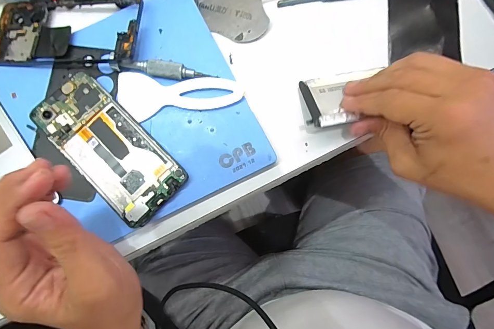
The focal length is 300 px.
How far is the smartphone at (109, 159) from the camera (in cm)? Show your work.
Edges: (53, 93), (162, 205)
Physical size parallel to the image plane ≈ 15.3 cm
Size in the image = √((162 − 53)² + (205 − 93)²) = 156 px
Depth = focal length × physical size / size in the image = 300 × 15.3 / 156 = 29.4 cm
